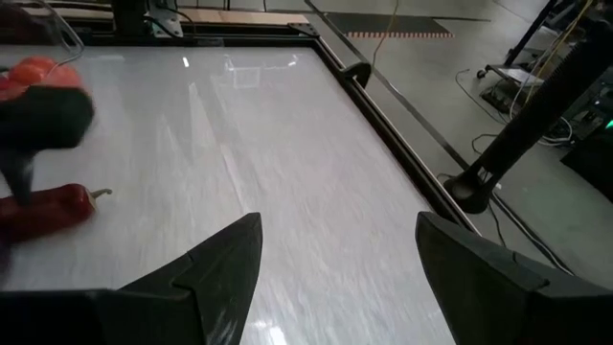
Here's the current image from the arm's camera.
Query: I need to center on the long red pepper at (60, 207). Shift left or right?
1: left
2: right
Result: 1
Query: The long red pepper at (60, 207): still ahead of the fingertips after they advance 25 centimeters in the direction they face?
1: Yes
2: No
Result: 2
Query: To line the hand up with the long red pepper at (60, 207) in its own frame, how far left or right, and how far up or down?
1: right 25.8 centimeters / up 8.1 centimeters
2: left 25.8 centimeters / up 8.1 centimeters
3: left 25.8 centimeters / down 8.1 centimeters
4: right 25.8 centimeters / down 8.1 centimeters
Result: 3
